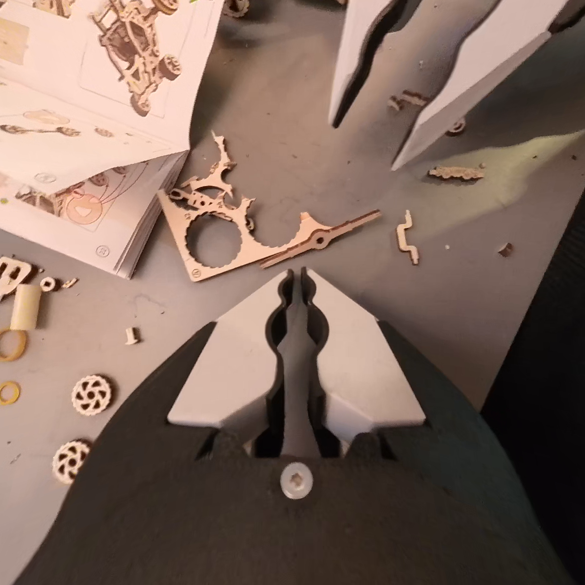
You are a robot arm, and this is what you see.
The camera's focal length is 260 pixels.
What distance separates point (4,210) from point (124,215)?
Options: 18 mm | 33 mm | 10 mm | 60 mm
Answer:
60 mm
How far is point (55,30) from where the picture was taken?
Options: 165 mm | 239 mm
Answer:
165 mm
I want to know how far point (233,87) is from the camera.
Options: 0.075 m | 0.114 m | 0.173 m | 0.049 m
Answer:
0.173 m
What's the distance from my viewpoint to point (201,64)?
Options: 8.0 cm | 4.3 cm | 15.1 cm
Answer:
15.1 cm
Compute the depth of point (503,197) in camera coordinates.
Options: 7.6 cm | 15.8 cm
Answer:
15.8 cm
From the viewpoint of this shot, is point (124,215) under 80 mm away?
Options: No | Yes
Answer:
No
